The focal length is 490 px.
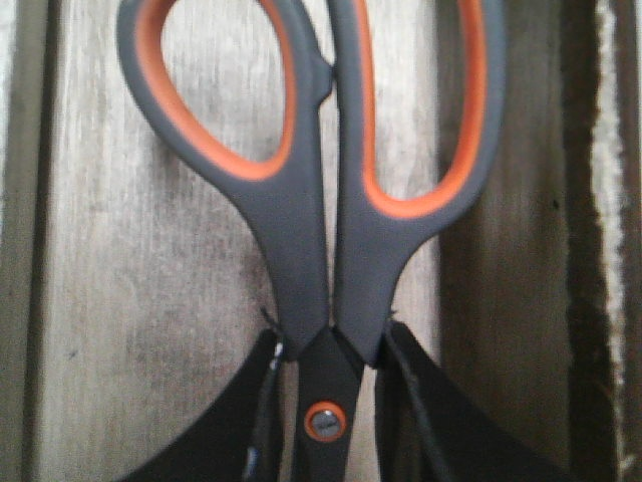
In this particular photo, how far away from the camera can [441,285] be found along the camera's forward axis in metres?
0.187

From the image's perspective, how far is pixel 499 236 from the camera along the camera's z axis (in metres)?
0.150

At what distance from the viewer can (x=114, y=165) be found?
5.86 inches

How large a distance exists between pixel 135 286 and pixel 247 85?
7.5 centimetres

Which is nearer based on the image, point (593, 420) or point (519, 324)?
point (593, 420)

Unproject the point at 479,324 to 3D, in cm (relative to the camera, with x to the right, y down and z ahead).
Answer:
(5.3, 3.2, 16.7)

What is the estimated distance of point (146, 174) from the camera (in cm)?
15.2

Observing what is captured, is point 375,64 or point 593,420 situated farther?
point 375,64

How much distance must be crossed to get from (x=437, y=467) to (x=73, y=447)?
123mm

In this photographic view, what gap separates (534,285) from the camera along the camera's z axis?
0.132 meters

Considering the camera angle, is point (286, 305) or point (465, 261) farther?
point (465, 261)

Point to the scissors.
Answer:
(331, 251)

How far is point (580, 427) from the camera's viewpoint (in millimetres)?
112

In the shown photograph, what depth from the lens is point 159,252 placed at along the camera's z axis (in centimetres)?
15.3

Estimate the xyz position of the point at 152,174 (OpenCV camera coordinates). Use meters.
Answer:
(-0.053, -0.017, 0.153)

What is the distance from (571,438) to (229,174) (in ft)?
0.321

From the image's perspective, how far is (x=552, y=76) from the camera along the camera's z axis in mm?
119

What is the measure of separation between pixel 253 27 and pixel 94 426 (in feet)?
0.445
